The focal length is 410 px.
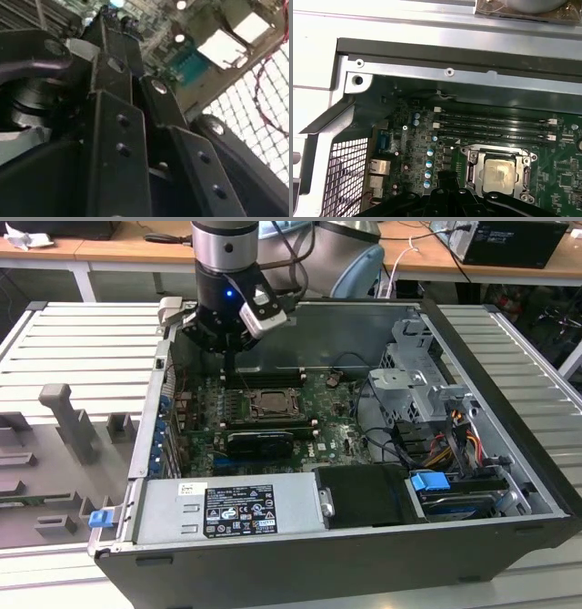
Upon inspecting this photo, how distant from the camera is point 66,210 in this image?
0.07m

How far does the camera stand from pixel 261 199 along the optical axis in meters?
0.11

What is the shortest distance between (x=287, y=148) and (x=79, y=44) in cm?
10.8

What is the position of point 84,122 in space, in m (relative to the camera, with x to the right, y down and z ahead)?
(-0.014, 0.003, 0.094)

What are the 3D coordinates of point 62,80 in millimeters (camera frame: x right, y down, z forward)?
(-22, -7, 108)

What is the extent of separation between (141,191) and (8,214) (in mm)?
24

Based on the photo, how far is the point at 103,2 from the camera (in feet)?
0.76

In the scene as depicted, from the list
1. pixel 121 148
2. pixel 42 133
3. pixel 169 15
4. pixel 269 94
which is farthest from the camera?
pixel 169 15

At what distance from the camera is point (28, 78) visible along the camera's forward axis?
0.330 feet

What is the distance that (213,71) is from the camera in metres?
0.25

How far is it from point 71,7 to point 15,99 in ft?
0.46

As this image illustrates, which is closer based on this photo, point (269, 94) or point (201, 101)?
point (269, 94)

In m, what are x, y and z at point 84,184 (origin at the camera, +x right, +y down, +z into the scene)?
(-0.011, 0.013, 0.073)

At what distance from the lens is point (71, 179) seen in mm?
79

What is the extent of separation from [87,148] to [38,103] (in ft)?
0.10

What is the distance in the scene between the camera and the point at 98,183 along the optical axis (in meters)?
0.07

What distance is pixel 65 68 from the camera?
0.346 feet

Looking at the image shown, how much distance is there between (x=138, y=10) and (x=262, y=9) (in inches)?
2.65

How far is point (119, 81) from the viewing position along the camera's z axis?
0.11 metres

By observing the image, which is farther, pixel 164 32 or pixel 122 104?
pixel 164 32

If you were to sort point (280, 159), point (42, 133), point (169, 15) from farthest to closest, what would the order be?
point (169, 15) → point (280, 159) → point (42, 133)

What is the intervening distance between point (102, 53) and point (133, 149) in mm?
46

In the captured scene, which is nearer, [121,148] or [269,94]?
[121,148]
